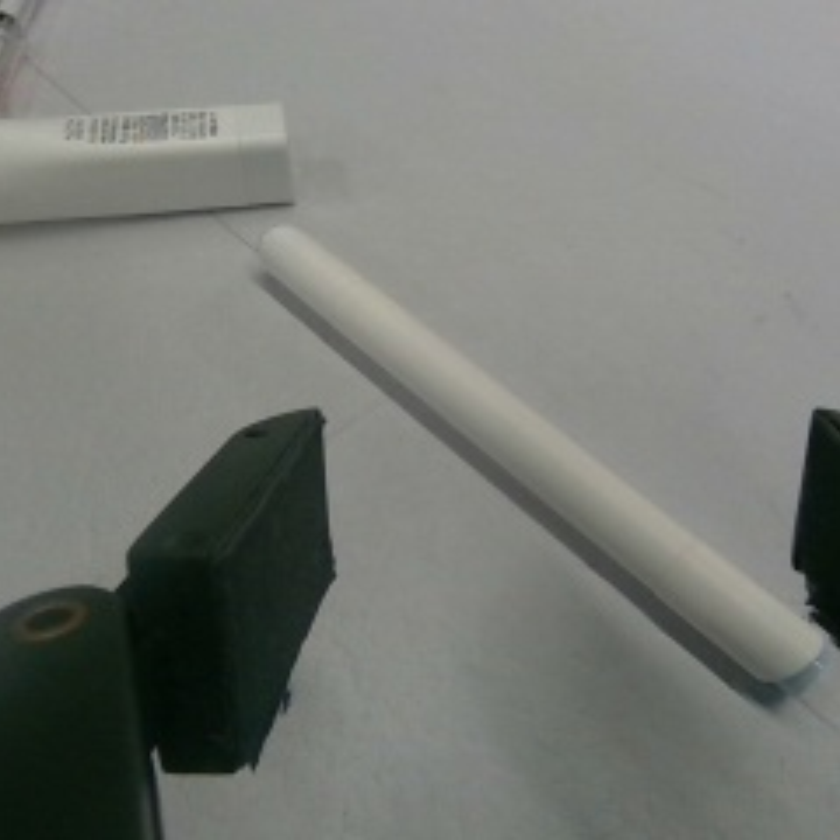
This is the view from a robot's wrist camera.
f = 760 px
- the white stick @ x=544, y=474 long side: 14.3 centimeters
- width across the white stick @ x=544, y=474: 1.2 centimeters
